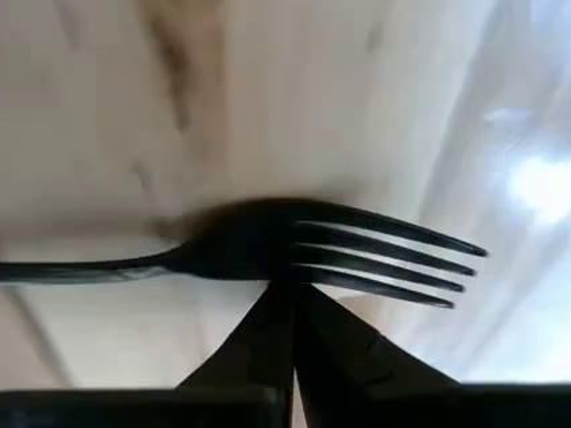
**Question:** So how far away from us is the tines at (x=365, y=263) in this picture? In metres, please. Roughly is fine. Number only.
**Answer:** 0.10

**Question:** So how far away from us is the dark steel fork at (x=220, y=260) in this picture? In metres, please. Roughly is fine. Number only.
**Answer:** 0.09

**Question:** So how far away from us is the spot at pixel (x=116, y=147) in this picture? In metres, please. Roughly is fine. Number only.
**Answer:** 0.07

